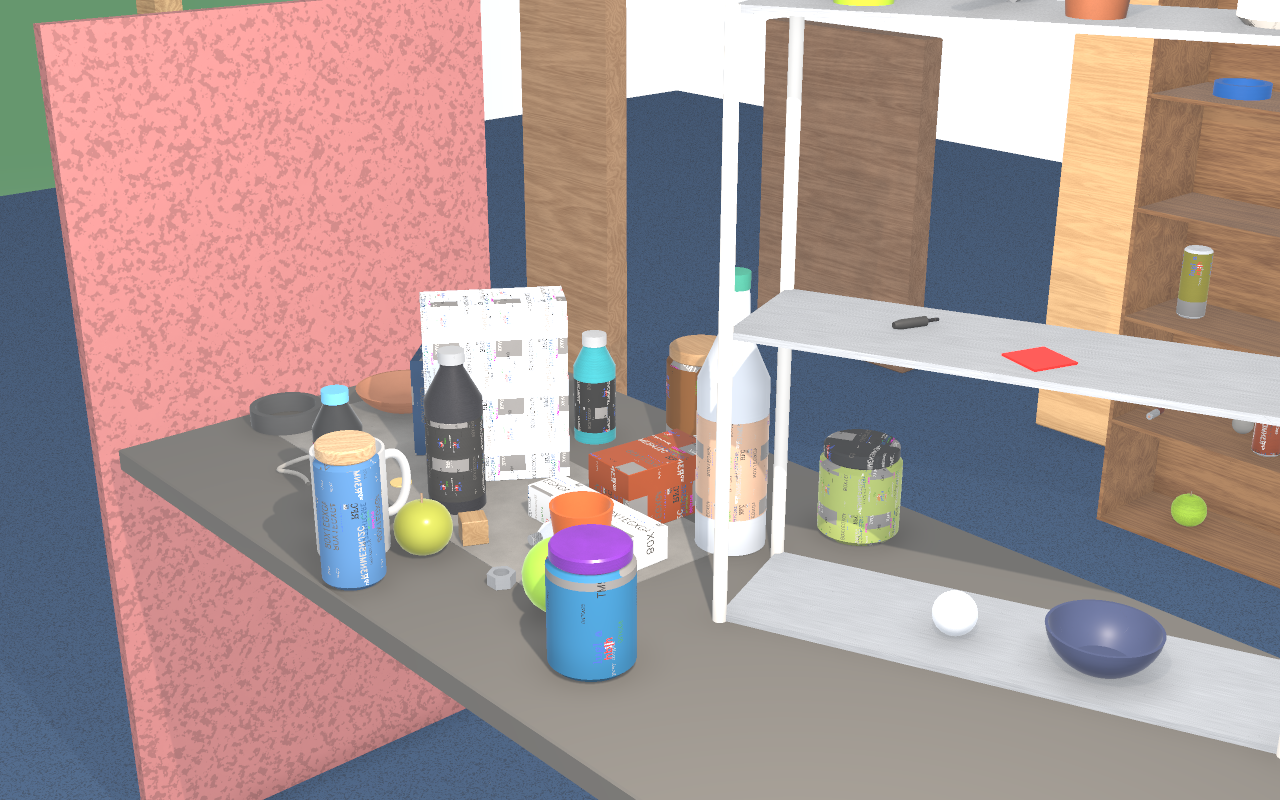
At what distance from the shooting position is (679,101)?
756.1 cm

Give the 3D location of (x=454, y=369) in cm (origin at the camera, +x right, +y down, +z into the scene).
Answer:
(-20.2, -3.3, 166.7)

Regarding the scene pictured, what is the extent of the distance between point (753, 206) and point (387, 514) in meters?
4.088

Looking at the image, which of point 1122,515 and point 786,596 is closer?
point 786,596

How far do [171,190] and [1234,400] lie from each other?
49.84 inches

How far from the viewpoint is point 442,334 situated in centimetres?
171.9

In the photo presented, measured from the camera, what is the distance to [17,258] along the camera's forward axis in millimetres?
4910

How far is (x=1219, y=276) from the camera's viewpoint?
299.4cm

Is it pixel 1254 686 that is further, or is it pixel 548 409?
pixel 548 409

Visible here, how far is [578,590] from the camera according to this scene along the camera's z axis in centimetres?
134.4

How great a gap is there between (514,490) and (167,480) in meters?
0.411

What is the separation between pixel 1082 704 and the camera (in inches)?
52.92

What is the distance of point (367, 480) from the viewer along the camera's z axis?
150.5cm

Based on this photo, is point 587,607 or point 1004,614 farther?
point 1004,614

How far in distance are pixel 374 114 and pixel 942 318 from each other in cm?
94.3

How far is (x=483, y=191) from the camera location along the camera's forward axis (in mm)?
2202

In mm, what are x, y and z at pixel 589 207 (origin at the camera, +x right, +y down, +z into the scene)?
(-104, -395, 3134)
